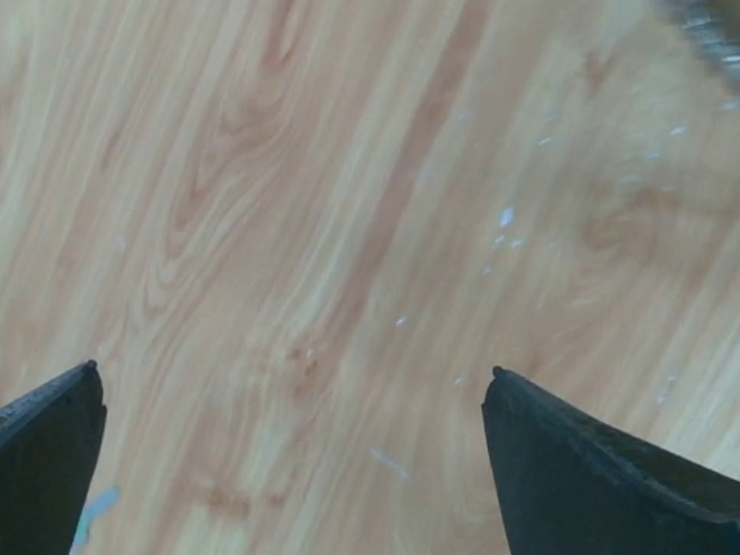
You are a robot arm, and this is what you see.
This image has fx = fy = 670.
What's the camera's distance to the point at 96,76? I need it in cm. roughly 39.9 cm
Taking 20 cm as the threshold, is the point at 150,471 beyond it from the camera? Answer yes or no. yes
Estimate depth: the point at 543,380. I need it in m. roughly 0.313 m
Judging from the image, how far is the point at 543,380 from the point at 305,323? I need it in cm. roughly 12.1 cm
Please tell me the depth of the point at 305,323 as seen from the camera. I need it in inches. roughly 13.7 in
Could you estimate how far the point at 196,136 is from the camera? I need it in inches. roughly 14.8 in
